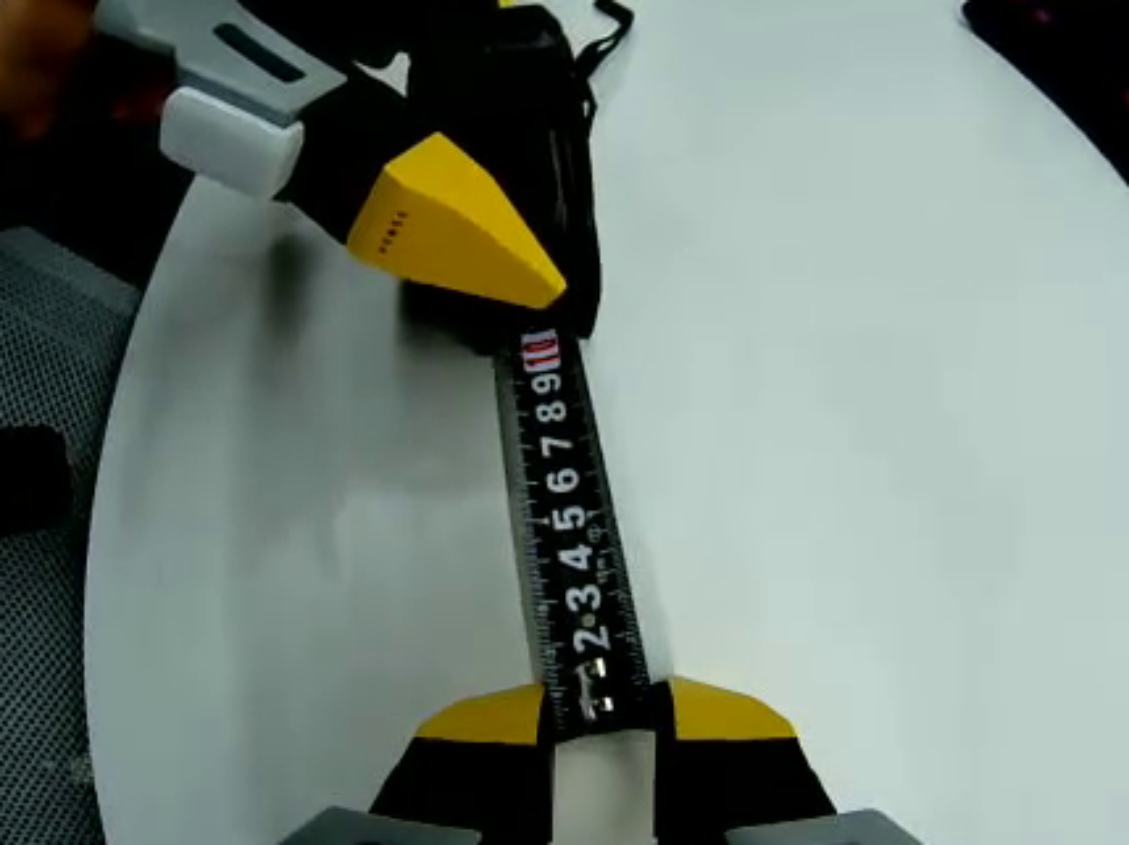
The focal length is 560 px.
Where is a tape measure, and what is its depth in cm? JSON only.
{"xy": [590, 656], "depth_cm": 11.0}
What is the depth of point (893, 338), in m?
0.167
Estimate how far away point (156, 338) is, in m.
0.190
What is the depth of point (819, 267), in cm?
18.0
